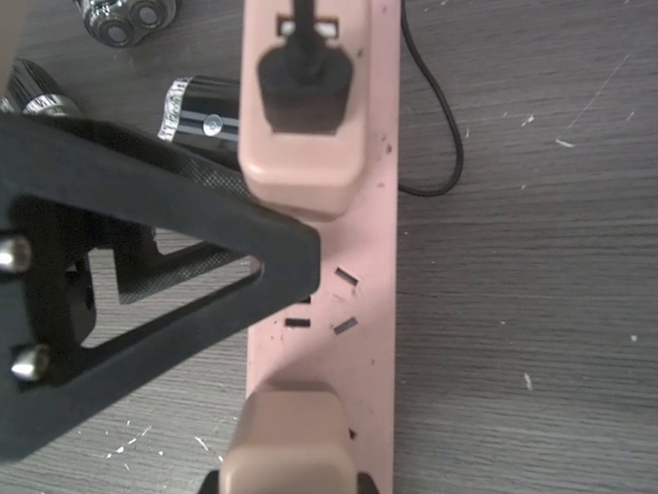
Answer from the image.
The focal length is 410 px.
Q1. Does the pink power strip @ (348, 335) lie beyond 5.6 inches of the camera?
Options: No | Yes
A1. No

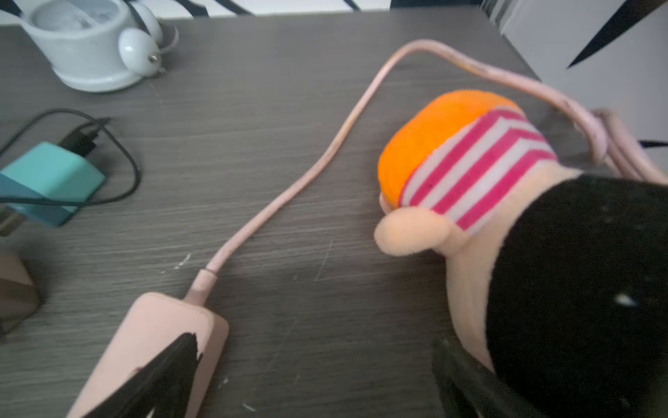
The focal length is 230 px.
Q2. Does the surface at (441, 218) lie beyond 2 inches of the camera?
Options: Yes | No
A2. Yes

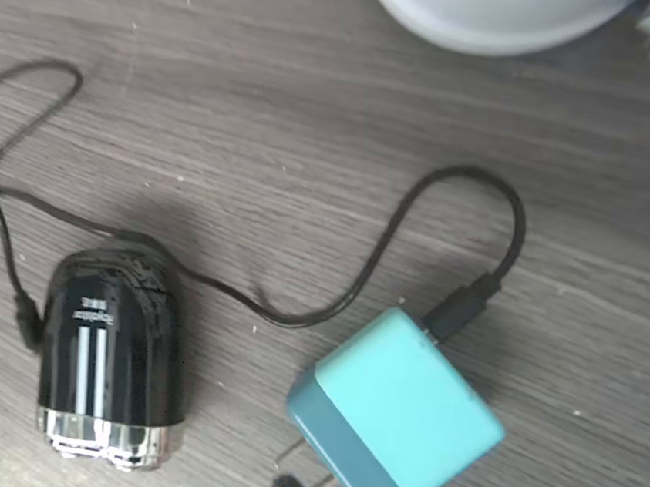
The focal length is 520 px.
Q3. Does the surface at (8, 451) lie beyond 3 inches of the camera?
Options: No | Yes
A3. Yes

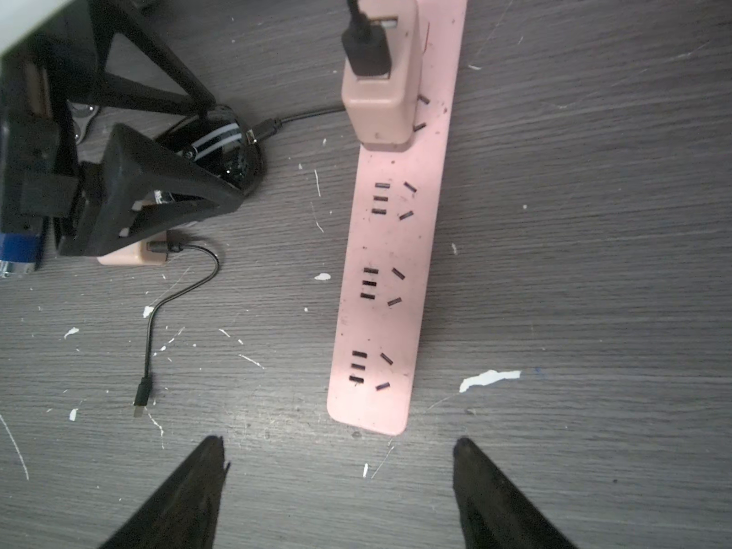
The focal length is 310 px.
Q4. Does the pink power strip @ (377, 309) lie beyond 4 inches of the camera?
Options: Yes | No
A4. Yes

